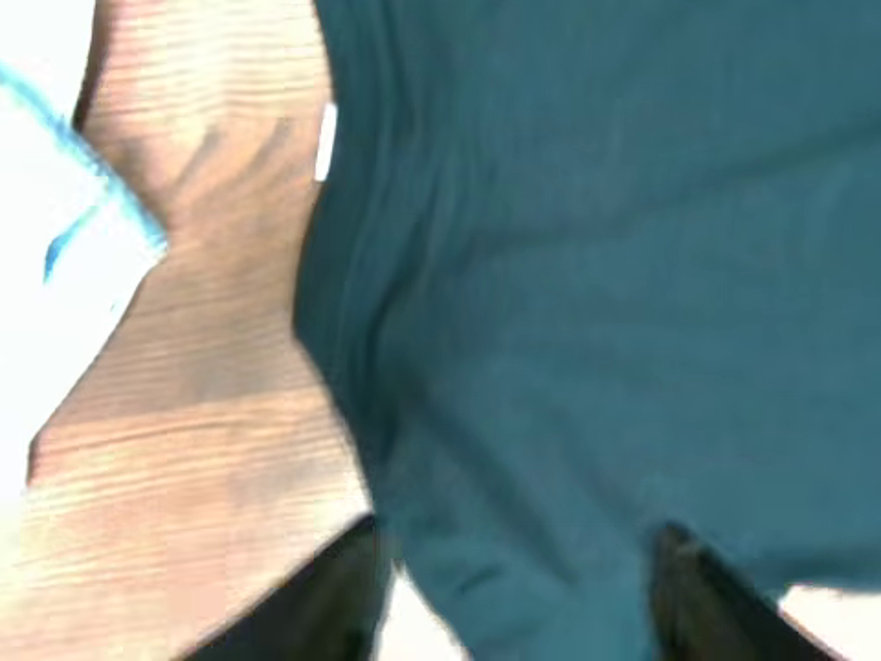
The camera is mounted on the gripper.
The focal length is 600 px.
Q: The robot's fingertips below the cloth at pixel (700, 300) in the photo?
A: yes
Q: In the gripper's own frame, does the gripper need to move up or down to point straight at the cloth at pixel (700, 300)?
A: down
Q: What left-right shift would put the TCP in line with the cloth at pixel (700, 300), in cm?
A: 9.0 right
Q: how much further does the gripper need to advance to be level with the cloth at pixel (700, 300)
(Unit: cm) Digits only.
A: 20.6
